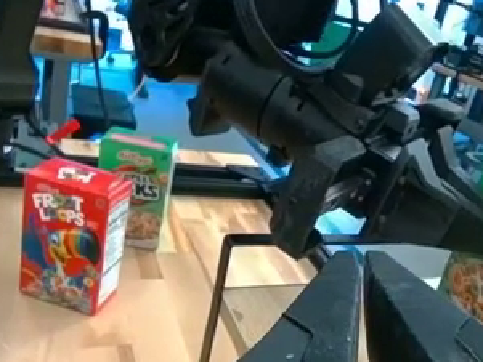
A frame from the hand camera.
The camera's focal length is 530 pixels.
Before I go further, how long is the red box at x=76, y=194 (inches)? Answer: approximately 5 in
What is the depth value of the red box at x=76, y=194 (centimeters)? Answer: approximately 42 cm
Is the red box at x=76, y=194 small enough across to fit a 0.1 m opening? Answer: yep
